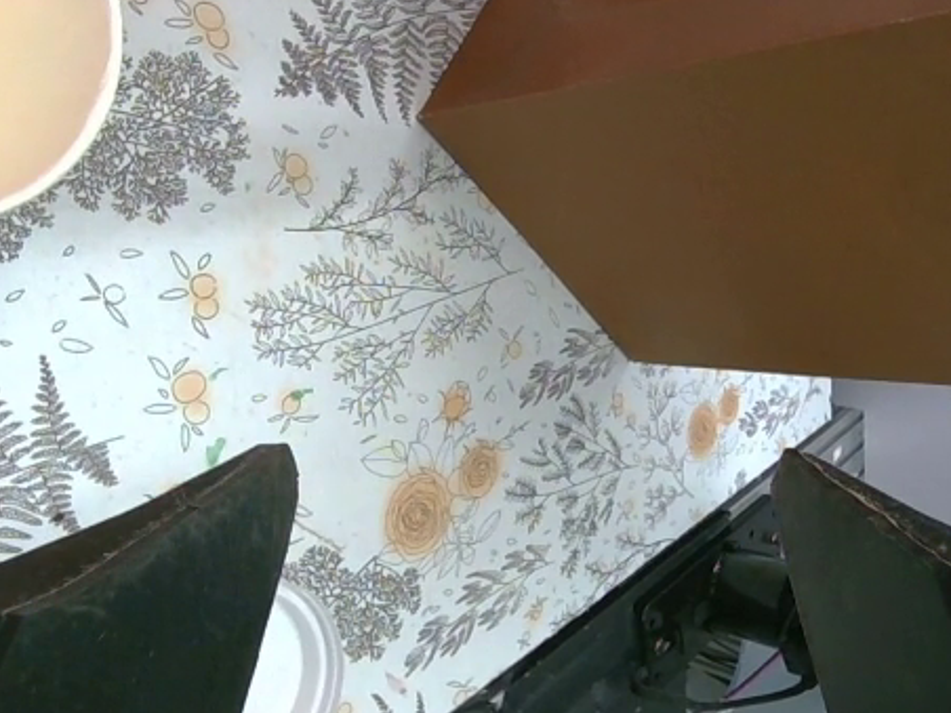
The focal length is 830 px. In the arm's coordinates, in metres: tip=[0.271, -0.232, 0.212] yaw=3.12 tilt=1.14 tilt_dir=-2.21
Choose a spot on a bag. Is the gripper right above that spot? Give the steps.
Bag: pixel (823, 112)
Where the gripper would land: (82, 405)
Error right in the image: about 0.157 m
Error up in the image: about 0.097 m
Image right, in the arm's axes = (cos(yaw), sin(yaw)) = (cos(3.12), sin(3.12)) = (-1.000, 0.022)
Image up, in the arm's axes = (-sin(yaw), cos(yaw)) = (-0.022, -1.000)
Move = error right * image right + error up * image up = 0.157 * (-1.000, 0.022) + 0.097 * (-0.022, -1.000) = (-0.159, -0.094) m
Target = tip + move = (0.271, -0.232) + (-0.159, -0.094) = (0.112, -0.326) m
Length of the move = sqrt((-0.159)^2 + (-0.094)^2) = 0.185 m
Lined up (within 0.02 m)? 0.185 >= 0.02, so no
